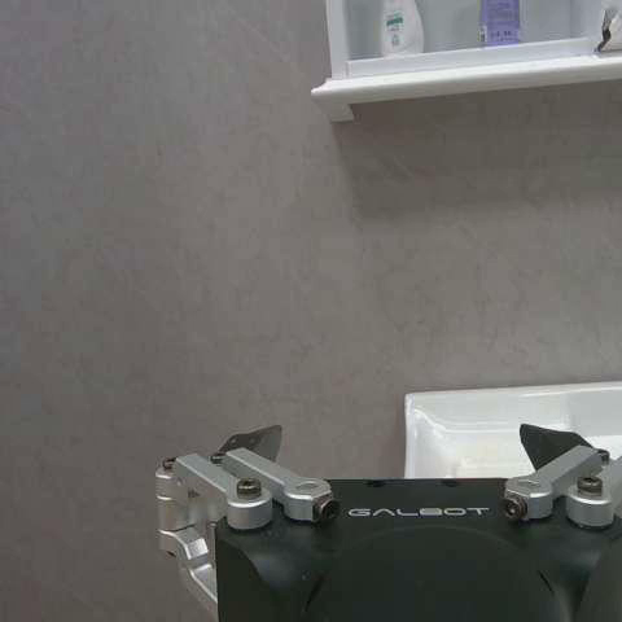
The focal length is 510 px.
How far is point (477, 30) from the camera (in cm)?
60.9
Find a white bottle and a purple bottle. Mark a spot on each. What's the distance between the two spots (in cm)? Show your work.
White bottle: at (403, 35), depth: about 54.0 cm
Purple bottle: at (493, 22), depth: about 53.8 cm
Difference in the image plane: about 9.6 cm
Depth difference = 54.0 - 53.8 = 0.2 cm
Distance = sqrt(difference in the image plane^2 + depth difference^2) = sqrt(9.6^2 + 0.2^2) = 9.6 cm
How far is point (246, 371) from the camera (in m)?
0.720
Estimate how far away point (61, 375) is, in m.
0.735
